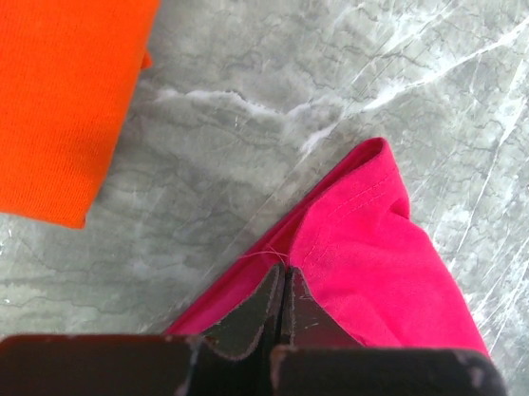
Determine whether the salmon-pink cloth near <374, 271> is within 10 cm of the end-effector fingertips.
yes
